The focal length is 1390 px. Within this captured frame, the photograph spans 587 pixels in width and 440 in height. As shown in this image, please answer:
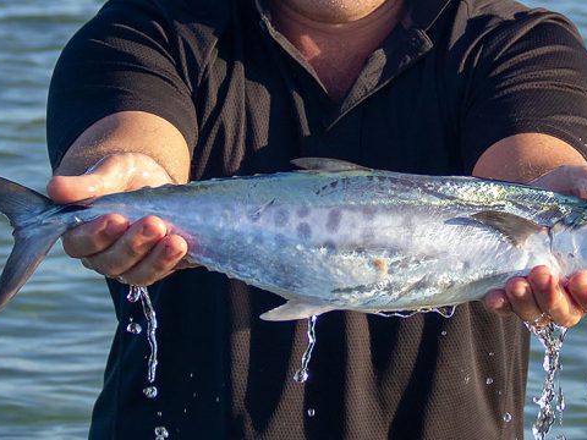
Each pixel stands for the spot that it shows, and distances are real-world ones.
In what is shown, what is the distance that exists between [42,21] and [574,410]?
7.65 m

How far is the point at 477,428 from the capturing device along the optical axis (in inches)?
157

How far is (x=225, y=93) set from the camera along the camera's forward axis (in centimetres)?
398

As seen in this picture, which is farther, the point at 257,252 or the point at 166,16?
the point at 166,16

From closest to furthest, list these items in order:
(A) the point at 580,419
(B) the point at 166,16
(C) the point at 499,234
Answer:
(C) the point at 499,234, (B) the point at 166,16, (A) the point at 580,419

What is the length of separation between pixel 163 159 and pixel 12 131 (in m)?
6.35

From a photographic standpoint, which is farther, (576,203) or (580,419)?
(580,419)

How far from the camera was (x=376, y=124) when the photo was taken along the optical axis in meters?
3.94

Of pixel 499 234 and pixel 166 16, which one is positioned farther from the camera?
pixel 166 16

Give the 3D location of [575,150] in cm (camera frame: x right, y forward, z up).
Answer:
(78, 383, 19)

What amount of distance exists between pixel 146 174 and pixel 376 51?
0.82 metres

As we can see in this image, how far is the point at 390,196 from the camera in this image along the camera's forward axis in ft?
11.2

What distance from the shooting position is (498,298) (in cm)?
339

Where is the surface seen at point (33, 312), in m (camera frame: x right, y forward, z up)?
(-1.32, 7.09, -0.47)

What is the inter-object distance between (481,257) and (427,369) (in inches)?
25.3

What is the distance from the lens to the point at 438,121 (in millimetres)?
3928

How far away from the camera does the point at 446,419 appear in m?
3.95

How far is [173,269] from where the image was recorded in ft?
11.5

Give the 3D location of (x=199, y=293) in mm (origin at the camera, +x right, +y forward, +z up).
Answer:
(-265, 3942, -209)

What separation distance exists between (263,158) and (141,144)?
0.41 m

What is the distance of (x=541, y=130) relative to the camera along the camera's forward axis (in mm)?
3804

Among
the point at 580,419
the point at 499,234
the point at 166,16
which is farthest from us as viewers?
the point at 580,419

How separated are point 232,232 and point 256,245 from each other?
7 centimetres
